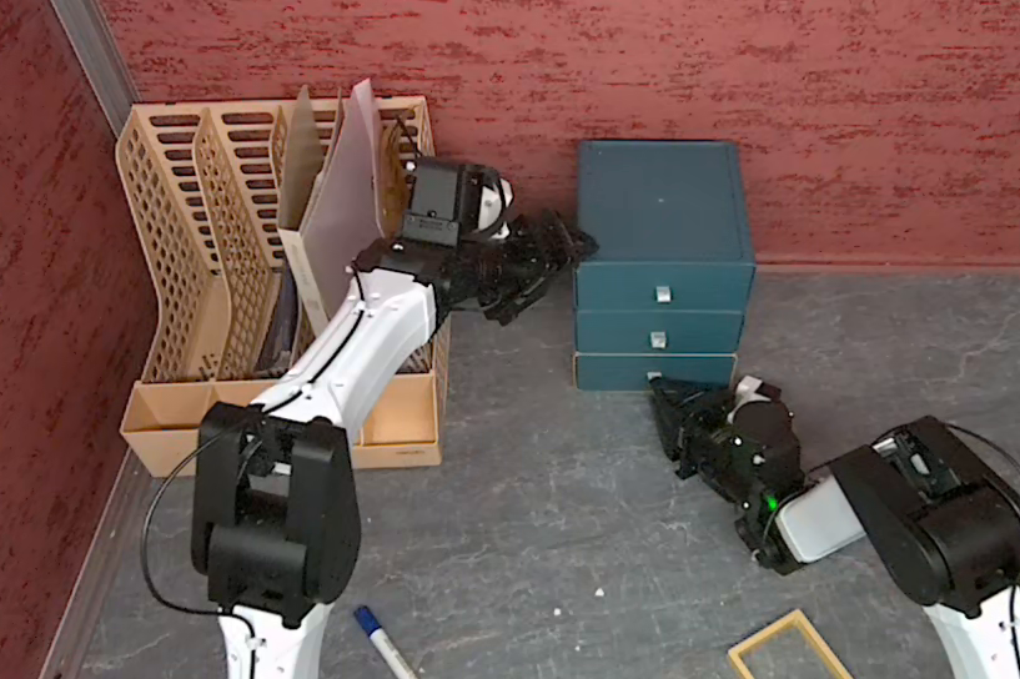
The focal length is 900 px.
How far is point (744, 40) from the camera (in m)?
1.00
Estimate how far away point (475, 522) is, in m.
0.99
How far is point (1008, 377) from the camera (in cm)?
112.8
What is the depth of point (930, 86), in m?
1.05
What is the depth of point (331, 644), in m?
0.91
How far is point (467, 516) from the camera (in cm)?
99.9
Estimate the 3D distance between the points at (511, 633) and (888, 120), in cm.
73.4
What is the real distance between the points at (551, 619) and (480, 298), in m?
0.34
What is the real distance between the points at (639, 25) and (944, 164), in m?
0.44
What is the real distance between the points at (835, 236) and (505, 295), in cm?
56.2
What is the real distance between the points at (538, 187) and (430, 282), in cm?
48.5
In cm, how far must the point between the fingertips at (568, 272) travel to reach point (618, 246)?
6.2
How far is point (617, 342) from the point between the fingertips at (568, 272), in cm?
10.6
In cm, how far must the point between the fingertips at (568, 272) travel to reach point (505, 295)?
11.5
